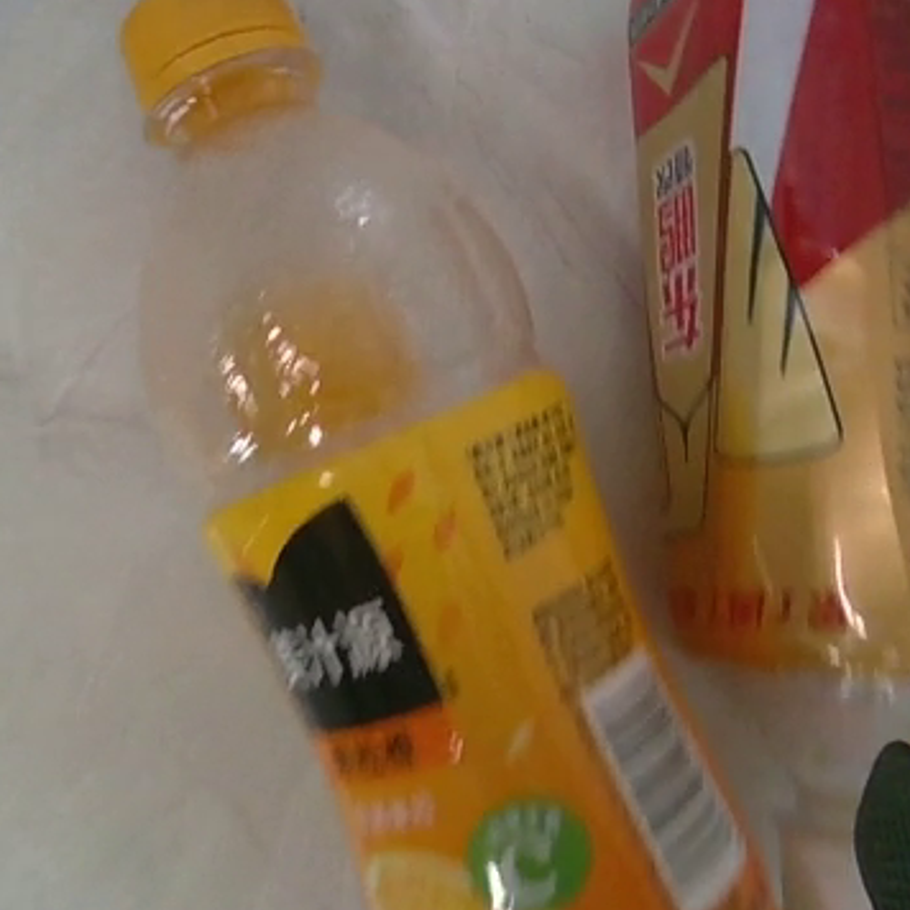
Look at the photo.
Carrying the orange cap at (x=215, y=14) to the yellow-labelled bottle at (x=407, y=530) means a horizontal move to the right in the frame.
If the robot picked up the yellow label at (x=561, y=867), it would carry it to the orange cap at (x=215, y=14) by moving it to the left in the frame.
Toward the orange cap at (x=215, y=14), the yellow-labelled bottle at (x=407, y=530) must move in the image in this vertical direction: up.
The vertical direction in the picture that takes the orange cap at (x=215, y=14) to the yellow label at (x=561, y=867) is down.
